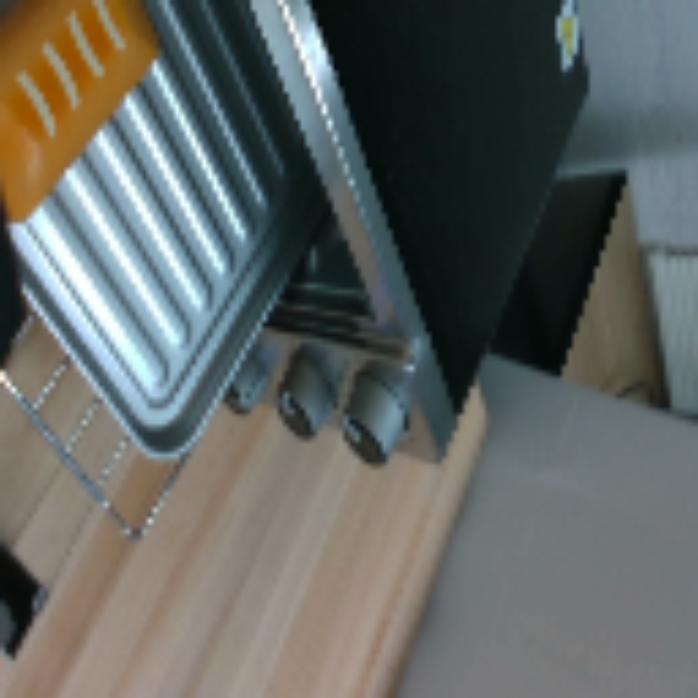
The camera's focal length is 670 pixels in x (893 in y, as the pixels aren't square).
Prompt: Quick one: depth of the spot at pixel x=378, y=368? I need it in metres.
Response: Around 0.384 metres

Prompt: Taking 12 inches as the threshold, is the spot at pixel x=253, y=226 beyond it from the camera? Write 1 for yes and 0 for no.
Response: 1

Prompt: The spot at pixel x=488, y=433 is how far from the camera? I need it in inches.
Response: Around 32.5 inches

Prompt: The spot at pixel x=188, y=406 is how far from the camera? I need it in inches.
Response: Around 15.0 inches

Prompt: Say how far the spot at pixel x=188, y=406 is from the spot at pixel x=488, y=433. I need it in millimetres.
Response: Around 517 millimetres

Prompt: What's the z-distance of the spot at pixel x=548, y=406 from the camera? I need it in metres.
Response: Around 0.812 metres

